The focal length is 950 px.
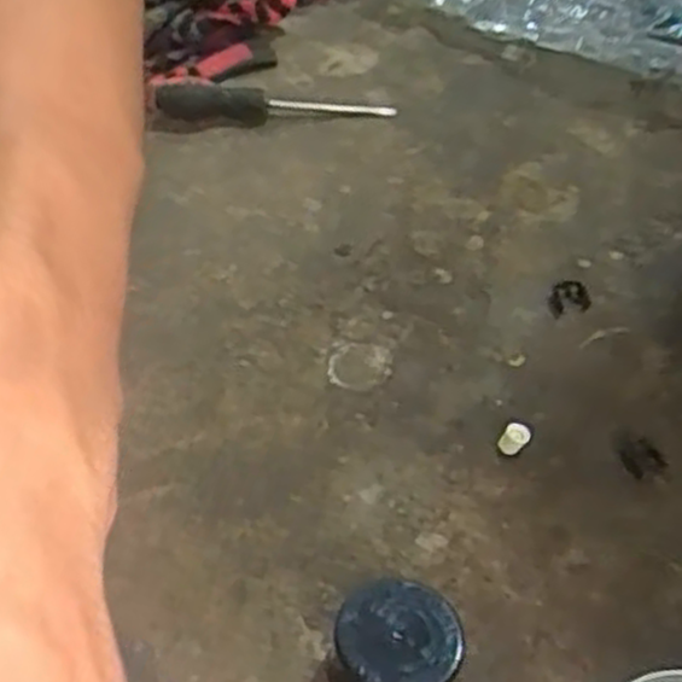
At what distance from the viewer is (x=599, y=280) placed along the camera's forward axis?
0.650m

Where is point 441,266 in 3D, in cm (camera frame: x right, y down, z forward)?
(6.6, -4.9, 65.4)

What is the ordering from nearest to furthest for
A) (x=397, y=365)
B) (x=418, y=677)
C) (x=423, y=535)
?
(x=418, y=677) → (x=423, y=535) → (x=397, y=365)

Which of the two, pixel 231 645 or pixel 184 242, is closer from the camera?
pixel 231 645

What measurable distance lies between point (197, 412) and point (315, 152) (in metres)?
0.261

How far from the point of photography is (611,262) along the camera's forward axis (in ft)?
2.174

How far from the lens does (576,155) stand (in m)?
0.735

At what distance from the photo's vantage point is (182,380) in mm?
588

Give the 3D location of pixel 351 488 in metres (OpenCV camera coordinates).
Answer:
(0.006, 0.085, 0.544)

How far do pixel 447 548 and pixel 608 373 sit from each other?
0.515 ft

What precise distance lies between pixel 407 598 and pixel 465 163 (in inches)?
14.89

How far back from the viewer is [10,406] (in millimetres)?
178

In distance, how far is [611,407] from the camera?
1.904 ft

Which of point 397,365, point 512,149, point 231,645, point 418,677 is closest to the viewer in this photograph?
point 418,677

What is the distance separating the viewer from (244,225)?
0.682m

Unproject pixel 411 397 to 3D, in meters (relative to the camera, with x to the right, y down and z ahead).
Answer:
(0.042, 0.035, 0.585)

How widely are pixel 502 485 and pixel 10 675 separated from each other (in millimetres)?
430

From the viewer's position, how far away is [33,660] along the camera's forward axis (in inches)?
5.98

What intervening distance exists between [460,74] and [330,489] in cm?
40.4

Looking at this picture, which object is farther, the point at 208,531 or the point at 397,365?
the point at 397,365

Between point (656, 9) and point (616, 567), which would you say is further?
point (656, 9)

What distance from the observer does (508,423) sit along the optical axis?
0.560m

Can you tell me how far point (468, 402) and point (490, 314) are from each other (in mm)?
74
